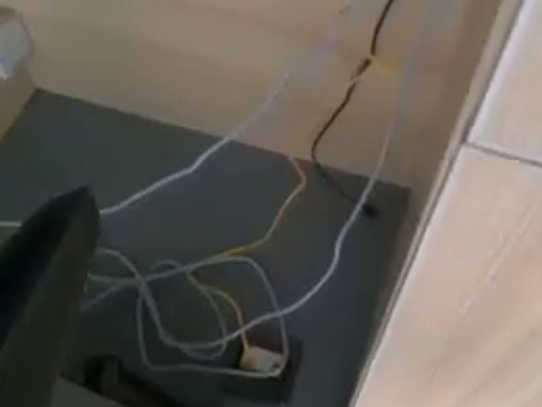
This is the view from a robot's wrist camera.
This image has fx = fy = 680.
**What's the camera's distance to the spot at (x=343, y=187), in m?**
1.196 m

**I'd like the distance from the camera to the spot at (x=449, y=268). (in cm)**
44.8 cm

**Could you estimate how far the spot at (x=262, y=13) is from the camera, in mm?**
959 mm

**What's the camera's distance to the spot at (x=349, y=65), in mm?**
979 mm

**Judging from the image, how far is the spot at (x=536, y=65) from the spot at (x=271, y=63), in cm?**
80.7 cm

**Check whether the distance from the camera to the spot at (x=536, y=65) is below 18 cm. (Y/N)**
N

